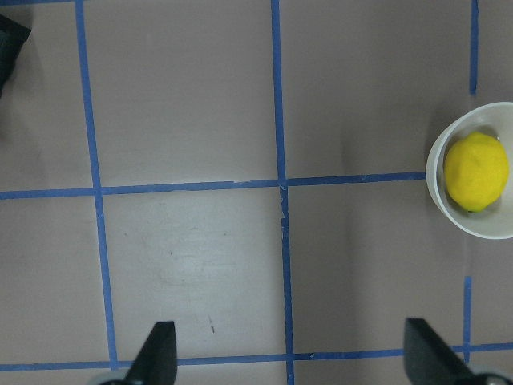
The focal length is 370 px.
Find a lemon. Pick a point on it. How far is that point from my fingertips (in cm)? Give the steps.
Where the fingertips would meet: at (287, 327), depth ≈ 16.0 cm
Lemon: at (476, 166), depth ≈ 42.4 cm
Ahead = object depth - fingertip depth = 42.4 - 16.0 = 26.4 cm
Right of the fingertips ≈ 23.6 cm
Down from the fingertips ≈ -8.9 cm
Total distance = √(ahead² + right² + down²) = √(26.4² + 23.6² + (-8.9)²) = 36.5 cm
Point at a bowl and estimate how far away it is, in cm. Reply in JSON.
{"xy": [492, 119], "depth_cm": 44.5}
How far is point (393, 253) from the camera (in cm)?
49.2
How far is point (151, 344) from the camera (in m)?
0.126
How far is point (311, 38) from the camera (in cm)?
46.0
